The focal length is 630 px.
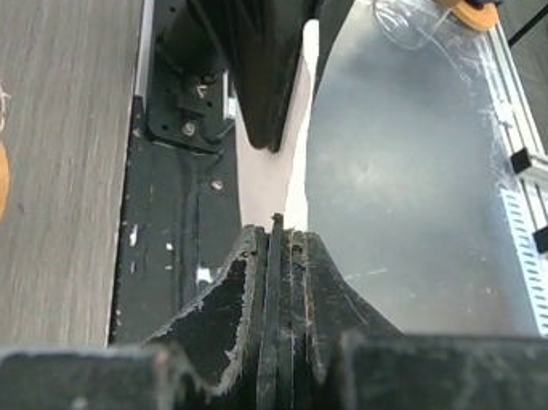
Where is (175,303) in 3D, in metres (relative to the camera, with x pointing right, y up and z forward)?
(-0.071, -0.071, 0.465)

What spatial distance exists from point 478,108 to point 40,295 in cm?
62.0

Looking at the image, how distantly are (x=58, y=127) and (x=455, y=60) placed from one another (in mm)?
580

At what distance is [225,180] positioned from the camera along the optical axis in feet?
1.769

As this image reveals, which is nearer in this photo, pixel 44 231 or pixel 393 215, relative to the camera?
pixel 44 231

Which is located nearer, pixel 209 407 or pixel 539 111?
pixel 209 407

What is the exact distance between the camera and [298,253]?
12.2cm

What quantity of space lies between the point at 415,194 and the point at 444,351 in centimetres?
65.5

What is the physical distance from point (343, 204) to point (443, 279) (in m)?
0.130

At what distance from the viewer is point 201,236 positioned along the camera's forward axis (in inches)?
19.78

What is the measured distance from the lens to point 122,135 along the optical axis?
0.508 metres

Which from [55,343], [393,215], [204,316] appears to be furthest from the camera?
[393,215]

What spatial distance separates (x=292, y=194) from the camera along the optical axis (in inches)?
7.20

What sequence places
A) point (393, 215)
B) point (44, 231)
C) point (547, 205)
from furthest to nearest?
point (547, 205) → point (393, 215) → point (44, 231)

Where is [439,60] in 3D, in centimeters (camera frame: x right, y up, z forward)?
(22.5, 19.7, 83.5)

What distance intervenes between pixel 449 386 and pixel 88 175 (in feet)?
1.533

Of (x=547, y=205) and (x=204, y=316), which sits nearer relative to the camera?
(x=204, y=316)

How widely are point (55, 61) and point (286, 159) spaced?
1.223 feet

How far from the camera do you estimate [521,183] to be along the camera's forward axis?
31.48 inches

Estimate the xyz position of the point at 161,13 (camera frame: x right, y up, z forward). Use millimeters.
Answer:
(-105, 179, 579)

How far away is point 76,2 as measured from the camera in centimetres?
54.5

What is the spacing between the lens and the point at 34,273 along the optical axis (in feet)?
1.383

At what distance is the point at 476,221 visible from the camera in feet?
2.326
